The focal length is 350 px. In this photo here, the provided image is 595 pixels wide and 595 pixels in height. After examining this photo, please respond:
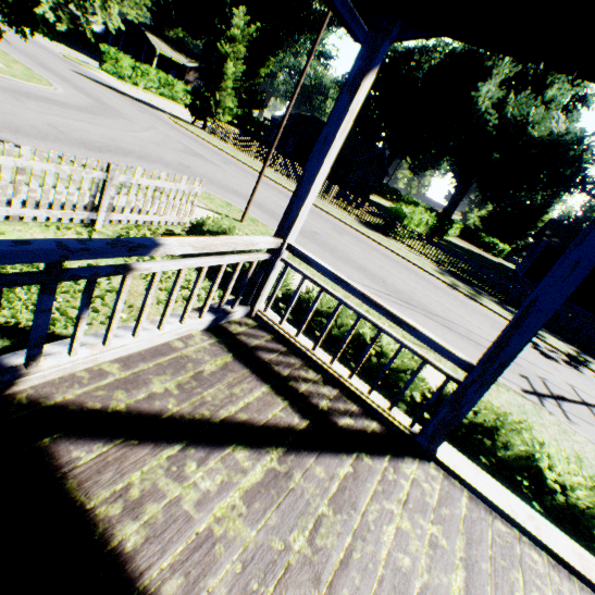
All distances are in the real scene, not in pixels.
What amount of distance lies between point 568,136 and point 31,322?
4291cm

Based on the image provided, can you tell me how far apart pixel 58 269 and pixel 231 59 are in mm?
30301

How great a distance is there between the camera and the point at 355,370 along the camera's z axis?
12.9 feet

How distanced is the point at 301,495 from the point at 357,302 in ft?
22.7

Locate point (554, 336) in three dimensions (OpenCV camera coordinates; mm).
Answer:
(13026, 1948, 17967)

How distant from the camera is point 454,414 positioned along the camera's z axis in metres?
3.42

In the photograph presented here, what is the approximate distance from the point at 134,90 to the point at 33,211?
33449mm

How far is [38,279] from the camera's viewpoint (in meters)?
1.97

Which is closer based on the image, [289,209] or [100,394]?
[100,394]

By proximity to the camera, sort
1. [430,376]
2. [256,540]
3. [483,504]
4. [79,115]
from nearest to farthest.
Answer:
[256,540], [483,504], [430,376], [79,115]

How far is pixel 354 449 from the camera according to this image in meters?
3.27

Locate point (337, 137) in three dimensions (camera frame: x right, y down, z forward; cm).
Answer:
(42, -167, 355)

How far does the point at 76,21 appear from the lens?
182ft

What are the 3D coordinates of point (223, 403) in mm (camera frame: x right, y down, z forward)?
(-633, 895, 3026)

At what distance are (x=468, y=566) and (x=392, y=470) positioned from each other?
0.80 m

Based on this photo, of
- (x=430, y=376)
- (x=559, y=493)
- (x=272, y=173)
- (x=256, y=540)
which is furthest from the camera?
(x=272, y=173)

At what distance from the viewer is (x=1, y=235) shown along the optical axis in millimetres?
5153

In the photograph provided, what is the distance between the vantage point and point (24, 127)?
959 centimetres

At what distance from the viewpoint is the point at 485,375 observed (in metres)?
3.23

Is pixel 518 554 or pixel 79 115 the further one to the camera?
pixel 79 115

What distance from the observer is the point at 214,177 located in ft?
48.8

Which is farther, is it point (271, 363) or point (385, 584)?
point (271, 363)

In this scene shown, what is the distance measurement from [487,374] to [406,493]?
127 cm
